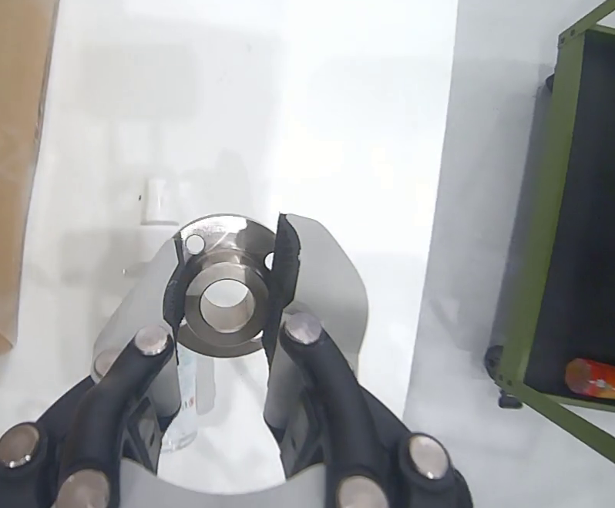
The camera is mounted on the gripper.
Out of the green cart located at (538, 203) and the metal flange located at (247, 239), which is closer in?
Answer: metal flange
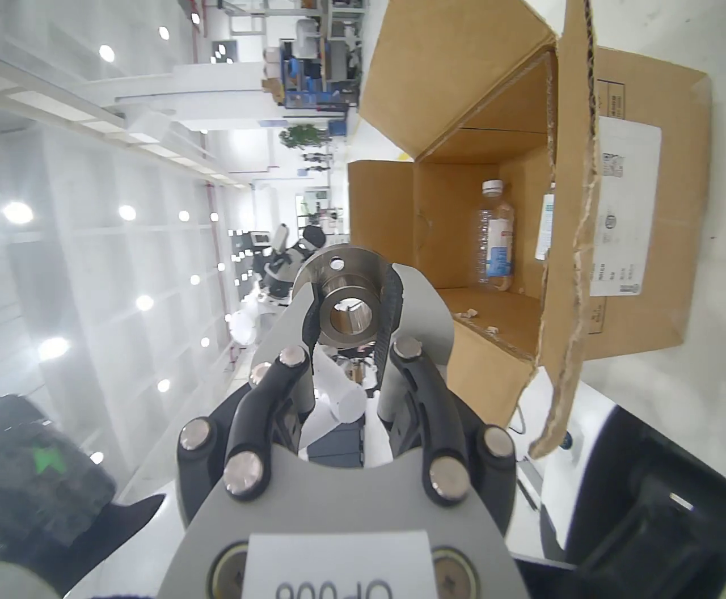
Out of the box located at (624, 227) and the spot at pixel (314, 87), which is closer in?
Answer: box located at (624, 227)
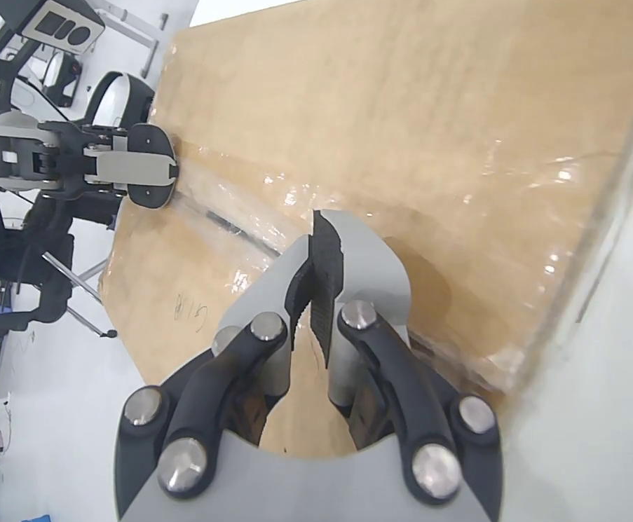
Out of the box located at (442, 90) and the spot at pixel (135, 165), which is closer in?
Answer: box located at (442, 90)
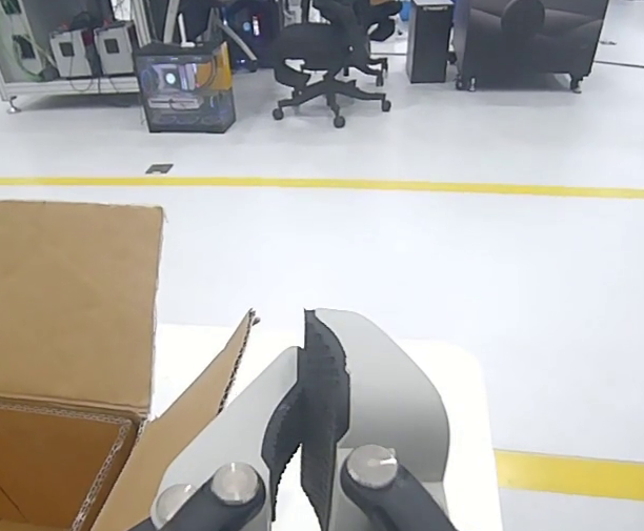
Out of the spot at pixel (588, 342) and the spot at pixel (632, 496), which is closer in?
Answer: spot at pixel (632, 496)
